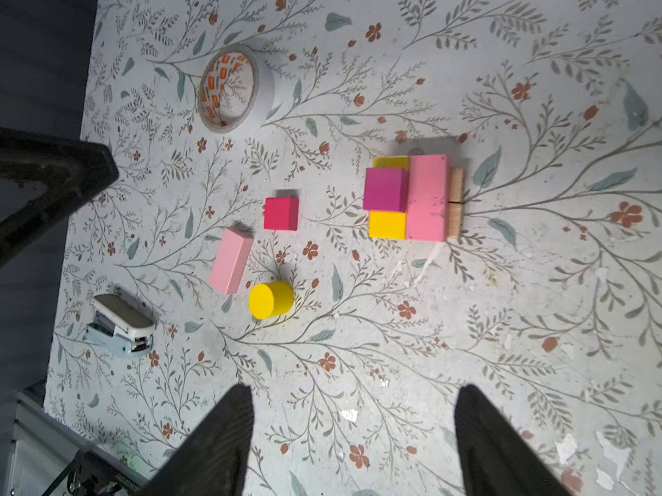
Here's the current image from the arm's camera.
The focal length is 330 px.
**Question:** The pink bar at pixel (235, 242) closer than 200 millimetres to the fingertips?
(A) Yes
(B) No
**Answer:** (B) No

**Question:** The stapler at pixel (120, 330) closer than 260 millimetres to the fingertips?
(A) Yes
(B) No
**Answer:** (B) No

**Question:** The tape roll at pixel (235, 88) closer than 200 millimetres to the fingertips?
(A) Yes
(B) No
**Answer:** (B) No

**Question:** The magenta cube at pixel (386, 180) closer than 100 millimetres to the fingertips?
(A) No
(B) Yes
**Answer:** (A) No

